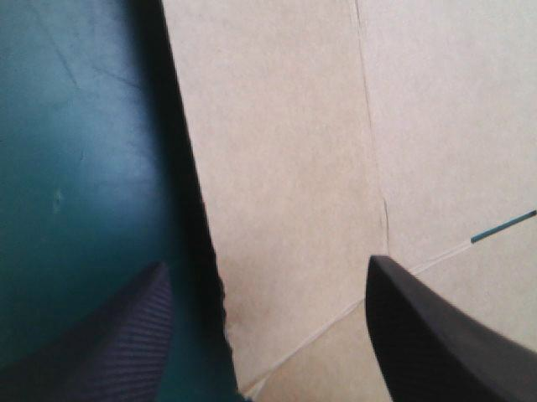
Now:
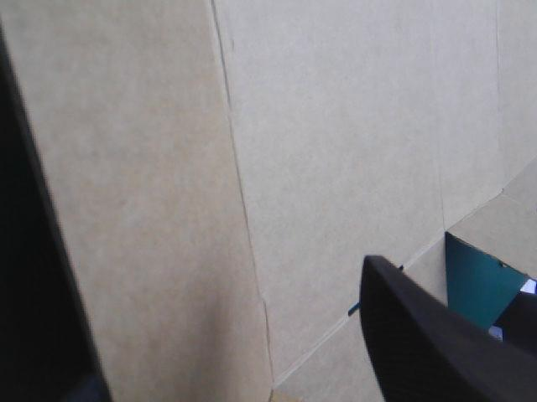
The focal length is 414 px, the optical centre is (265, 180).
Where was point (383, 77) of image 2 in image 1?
[518, 10]
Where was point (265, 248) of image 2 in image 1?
[388, 153]
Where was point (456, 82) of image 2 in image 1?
out of view
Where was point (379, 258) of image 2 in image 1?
on the gripper
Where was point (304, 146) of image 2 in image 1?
[430, 66]
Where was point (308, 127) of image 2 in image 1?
[434, 49]
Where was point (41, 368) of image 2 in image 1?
on the gripper
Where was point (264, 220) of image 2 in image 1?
[388, 128]
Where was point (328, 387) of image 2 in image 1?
hidden
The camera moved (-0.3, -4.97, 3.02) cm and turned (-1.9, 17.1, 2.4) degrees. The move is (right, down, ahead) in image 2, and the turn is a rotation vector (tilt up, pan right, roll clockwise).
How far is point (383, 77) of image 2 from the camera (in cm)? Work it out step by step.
In image 1: (518, 10)
Lens distortion: small
Without the rotation = (518, 10) rotated by (1.9, -17.1, -2.4) degrees = (366, 8)
Shift in y = 8 - 77 = -69 px
Pixels from centre = 8 - 180 = -172 px
Depth = (focal length * move down - pixels from centre * move ahead) / shift = (414 * (-4.97) - (-172) * 3.02) / (-69) = (-2057.58 - (-519.44)) / (-69) = -1538.14 / (-69) = 22.3 cm
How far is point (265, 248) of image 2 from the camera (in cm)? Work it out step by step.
In image 1: (388, 153)
Lens distortion: small
Without the rotation = (388, 153) rotated by (1.9, -17.1, -2.4) degrees = (260, 138)
Shift in y = 138 - 248 = -110 px
Pixels from centre = 138 - 180 = -42 px
Depth = (focal length * move down - pixels from centre * move ahead) / shift = (414 * (-4.97) - (-42) * 3.02) / (-110) = (-2057.58 - (-126.84)) / (-110) = -1930.74 / (-110) = 17.6 cm
